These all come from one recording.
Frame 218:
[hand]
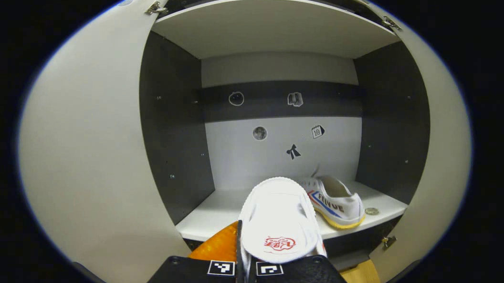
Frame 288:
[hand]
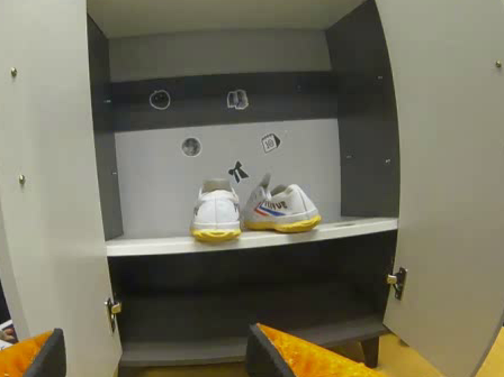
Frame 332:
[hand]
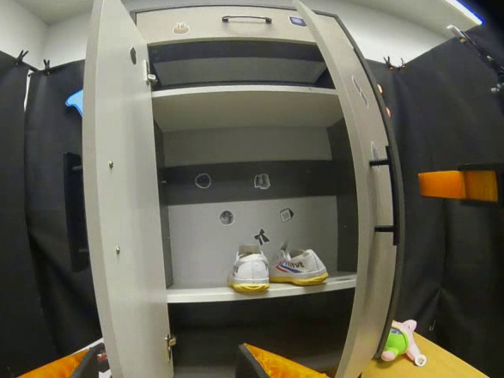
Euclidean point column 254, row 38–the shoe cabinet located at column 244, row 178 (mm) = 417
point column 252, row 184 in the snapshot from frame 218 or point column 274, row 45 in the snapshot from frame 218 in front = point column 274, row 45 in the snapshot from frame 218
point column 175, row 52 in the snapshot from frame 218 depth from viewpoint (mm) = 247
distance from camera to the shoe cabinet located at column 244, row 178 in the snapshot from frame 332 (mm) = 756
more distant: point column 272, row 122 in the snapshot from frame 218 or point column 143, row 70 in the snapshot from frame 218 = point column 272, row 122 in the snapshot from frame 218
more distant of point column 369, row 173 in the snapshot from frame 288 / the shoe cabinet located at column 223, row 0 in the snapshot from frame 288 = point column 369, row 173 in the snapshot from frame 288
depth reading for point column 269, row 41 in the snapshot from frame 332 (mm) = 539
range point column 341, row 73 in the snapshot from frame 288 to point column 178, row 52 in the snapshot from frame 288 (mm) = 340
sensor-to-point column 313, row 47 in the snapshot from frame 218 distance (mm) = 299
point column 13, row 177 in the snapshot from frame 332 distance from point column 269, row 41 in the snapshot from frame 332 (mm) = 933
